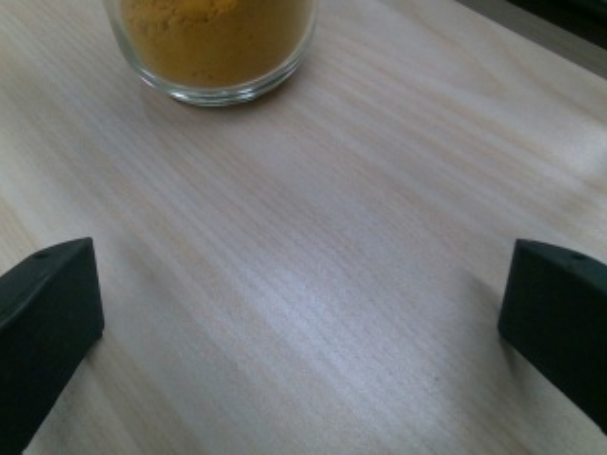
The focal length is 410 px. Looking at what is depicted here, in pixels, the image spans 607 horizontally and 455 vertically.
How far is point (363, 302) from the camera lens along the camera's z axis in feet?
0.316

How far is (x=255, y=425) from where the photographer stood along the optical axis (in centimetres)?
8.3

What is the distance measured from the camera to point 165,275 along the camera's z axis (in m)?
0.095

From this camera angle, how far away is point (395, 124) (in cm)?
12.0

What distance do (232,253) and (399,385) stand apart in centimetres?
4.7

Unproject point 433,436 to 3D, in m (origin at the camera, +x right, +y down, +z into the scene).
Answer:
(0.026, 0.042, 0.086)

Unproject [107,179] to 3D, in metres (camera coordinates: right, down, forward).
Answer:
(-0.052, -0.013, 0.105)

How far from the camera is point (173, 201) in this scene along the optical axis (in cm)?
10.4

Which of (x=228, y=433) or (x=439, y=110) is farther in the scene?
(x=439, y=110)

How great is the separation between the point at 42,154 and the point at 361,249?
0.293 feet

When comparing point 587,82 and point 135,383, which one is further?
point 587,82

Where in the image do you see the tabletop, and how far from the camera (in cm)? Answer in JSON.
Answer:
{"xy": [317, 264], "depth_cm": 10.0}

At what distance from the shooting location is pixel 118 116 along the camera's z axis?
0.376ft

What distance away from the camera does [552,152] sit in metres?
0.119

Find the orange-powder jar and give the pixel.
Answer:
[213,48]

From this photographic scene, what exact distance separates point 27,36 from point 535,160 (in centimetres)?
16.0

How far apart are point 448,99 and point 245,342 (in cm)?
9.0

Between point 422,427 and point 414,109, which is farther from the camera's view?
point 414,109

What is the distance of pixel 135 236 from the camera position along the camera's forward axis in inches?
3.88
